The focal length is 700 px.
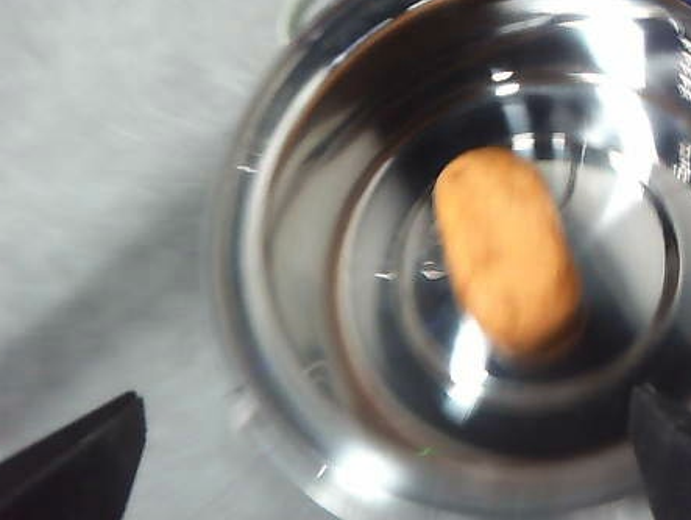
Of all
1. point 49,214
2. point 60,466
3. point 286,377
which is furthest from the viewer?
point 49,214

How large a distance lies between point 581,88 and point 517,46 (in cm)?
3.6

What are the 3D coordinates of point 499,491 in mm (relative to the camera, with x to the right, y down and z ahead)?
(50, 74, 226)

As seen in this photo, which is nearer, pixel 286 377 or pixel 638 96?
pixel 286 377

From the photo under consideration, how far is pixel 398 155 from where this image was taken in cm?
36.0

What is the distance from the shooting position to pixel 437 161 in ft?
1.201

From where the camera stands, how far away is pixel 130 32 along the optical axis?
56.8cm

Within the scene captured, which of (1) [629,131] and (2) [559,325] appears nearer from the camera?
(2) [559,325]

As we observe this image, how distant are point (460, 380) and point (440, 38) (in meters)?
0.161

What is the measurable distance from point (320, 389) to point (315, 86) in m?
0.136

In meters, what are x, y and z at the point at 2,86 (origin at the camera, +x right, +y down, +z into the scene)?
(-0.284, -0.144, 0.604)

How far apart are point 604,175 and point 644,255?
0.044m

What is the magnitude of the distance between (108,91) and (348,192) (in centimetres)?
29.0

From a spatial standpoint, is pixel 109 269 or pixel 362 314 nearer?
pixel 362 314

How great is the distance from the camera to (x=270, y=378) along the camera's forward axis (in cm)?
27.1

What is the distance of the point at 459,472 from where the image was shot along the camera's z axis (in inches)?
9.32

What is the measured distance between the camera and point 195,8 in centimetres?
54.9

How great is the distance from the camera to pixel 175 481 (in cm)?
41.7

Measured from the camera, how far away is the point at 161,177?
1.650 ft

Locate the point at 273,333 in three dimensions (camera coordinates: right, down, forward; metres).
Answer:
(-0.029, 0.029, 0.286)

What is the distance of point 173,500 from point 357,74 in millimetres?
261

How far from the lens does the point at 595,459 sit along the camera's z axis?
0.731 feet

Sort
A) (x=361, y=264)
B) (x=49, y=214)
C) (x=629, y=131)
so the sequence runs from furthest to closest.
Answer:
(x=49, y=214) → (x=361, y=264) → (x=629, y=131)
